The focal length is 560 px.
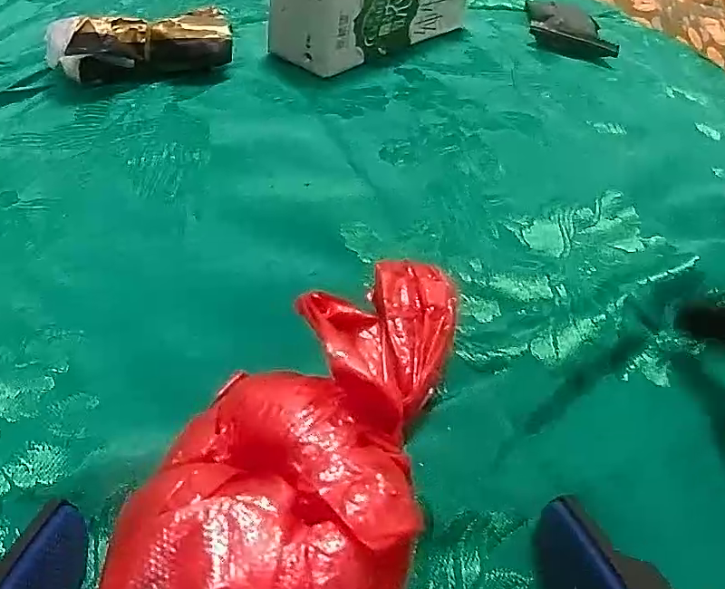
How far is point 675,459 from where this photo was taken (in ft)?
0.395

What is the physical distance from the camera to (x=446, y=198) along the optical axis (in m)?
0.180

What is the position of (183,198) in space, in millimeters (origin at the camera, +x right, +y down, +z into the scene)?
(-57, -32, 170)

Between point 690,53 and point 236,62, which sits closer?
point 236,62

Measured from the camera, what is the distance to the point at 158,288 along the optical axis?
0.144 m

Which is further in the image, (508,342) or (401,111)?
(401,111)

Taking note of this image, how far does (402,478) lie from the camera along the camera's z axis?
90mm

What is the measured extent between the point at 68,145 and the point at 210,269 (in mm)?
97

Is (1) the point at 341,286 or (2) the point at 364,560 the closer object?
(2) the point at 364,560

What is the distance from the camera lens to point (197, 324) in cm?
13.7

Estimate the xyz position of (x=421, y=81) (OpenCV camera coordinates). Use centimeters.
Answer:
(2.8, -9.8, 24.0)

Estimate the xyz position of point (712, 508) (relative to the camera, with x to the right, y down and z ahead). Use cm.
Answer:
(9.0, 5.0, 11.2)

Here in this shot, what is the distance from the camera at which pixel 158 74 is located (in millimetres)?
226

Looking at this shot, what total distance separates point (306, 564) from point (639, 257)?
0.150 meters

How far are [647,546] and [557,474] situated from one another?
2.9 centimetres

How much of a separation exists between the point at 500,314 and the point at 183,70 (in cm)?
17.9

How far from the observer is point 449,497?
11.1 centimetres

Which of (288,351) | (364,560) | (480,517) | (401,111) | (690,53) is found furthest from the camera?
(690,53)

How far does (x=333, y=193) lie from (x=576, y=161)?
0.335 ft

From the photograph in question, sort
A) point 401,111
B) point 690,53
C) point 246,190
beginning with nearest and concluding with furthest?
point 246,190 < point 401,111 < point 690,53

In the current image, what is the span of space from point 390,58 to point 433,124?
0.064m

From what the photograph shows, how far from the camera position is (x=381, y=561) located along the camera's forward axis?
77mm

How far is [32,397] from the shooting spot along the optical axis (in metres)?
0.118
